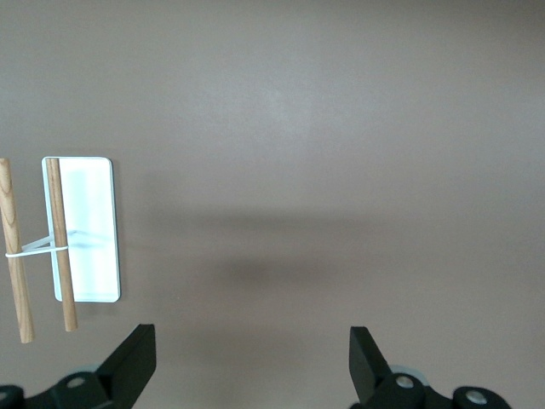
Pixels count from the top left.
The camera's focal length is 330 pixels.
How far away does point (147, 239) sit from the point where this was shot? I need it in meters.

Its depth is about 0.538m.

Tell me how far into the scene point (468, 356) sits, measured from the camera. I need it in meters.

Looks like 0.569m.

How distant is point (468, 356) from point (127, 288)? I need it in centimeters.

Estimated: 59.9cm.

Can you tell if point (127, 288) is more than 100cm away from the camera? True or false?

false

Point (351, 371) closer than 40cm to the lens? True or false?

true

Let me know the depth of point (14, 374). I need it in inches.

I'd say 22.9in.

